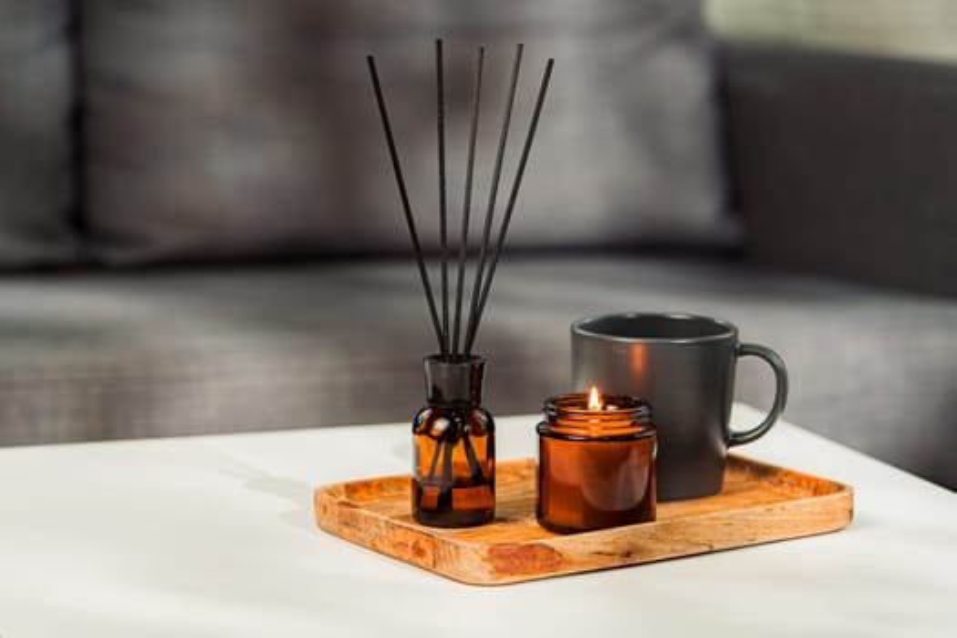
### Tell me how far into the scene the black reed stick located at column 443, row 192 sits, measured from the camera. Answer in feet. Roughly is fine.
~4 feet

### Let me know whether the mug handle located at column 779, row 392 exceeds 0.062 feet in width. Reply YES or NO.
YES

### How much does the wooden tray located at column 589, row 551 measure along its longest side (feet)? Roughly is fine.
~1 foot

